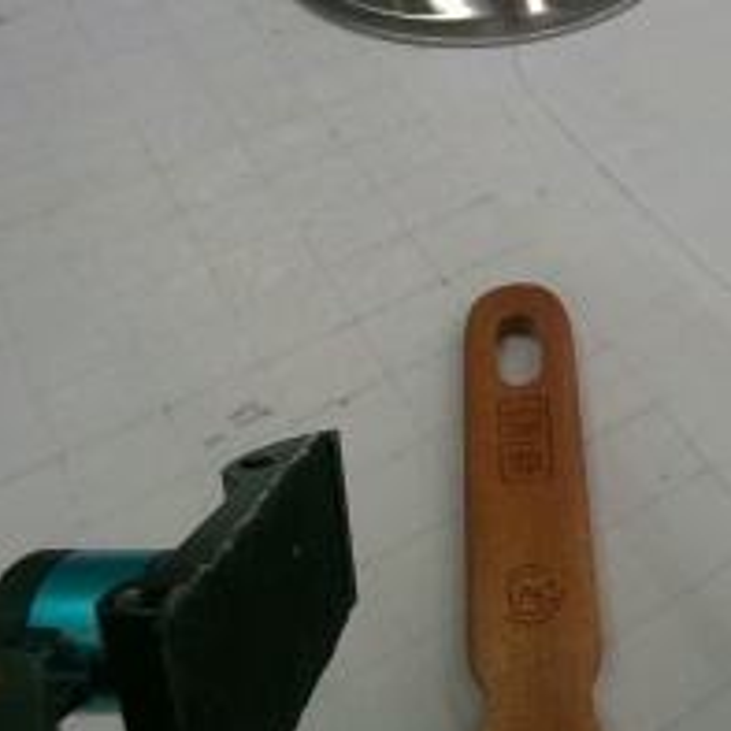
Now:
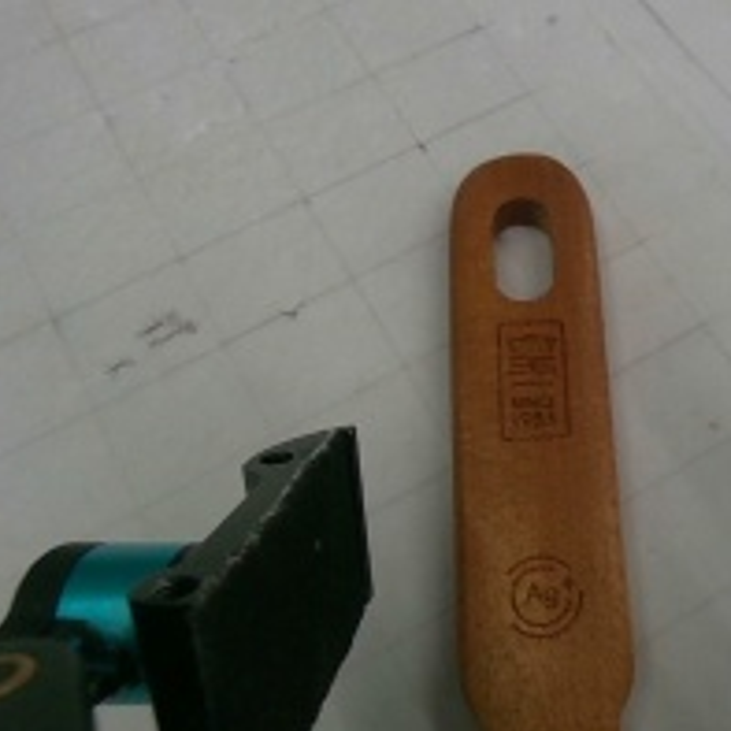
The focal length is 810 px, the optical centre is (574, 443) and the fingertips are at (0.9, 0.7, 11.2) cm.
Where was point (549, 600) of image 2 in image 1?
[537, 596]
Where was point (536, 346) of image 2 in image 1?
[527, 416]
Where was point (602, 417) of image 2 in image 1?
[578, 467]
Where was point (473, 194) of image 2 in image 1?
[481, 312]
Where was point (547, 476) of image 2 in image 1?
[535, 507]
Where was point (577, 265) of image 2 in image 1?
[559, 359]
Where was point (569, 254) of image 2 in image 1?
[553, 352]
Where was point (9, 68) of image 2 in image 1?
[141, 235]
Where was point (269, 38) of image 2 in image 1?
[332, 209]
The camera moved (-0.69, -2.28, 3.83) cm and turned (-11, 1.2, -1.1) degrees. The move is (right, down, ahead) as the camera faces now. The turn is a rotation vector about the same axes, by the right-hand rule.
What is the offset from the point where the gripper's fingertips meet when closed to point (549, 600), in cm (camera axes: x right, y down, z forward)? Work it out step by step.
In image 1: (537, 596)
Lens distortion: small
Without the rotation = (537, 596) rotated by (11, -1.2, 1.1) degrees = (519, 438)
Disparity in y = 438 − 600 = -162 px
Pixels from centre = 438 − 443 = -5 px
Depth = (focal length × move down − pixels from centre × move ahead) ÷ disparity = (810 × (-2.28) − (-5) × 3.83) ÷ (-162) = (-1846.8 − (-19.15)) ÷ (-162) = -1827.65 ÷ (-162) = 11.3 cm
Right of the camera = (x − centre x) × depth ÷ focal length = (549 − 574) × 11.3 ÷ 810 = -0.3 cm
Down from the camera = (y − centre y) × depth ÷ focal length = (600 − 443) × 11.3 ÷ 810 = 2.2 cm
From the fingertips = (right, down, depth) − fingertips = (-0.3, 2.2, 11.3) − (0.9, 0.7, 11.2) = (-1.2, 1.5, 0.1) cm
Between the fingers? maybe
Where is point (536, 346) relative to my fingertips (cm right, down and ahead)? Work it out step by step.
In image 1: (527, 416)
Lens distortion: small
Without the rotation = (527, 416) rotated by (11, -1.2, 1.1) degrees = (511, 256)
Disparity in y = 256 − 346 = -90 px
Pixels from centre = 256 − 443 = -187 px
Depth = (focal length × move down − pixels from centre × move ahead) ÷ disparity = (810 × (-2.28) − (-187) × 3.83) ÷ (-90) = (-1846.8 − (-716.21)) ÷ (-90) = -1130.59 ÷ (-90) = 12.6 cm
Right of the camera = (x − centre x) × depth ÷ focal length = (536 − 574) × 12.6 ÷ 810 = -0.6 cm
Down from the camera = (y − centre y) × depth ÷ focal length = (346 − 443) × 12.6 ÷ 810 = -1.5 cm
From the fingertips = (right, down, depth) − fingertips = (-0.6, -1.5, 12.6) − (0.9, 0.7, 11.2) = (-1.5, -2.2, 1.4) cm
Between the fingers? no
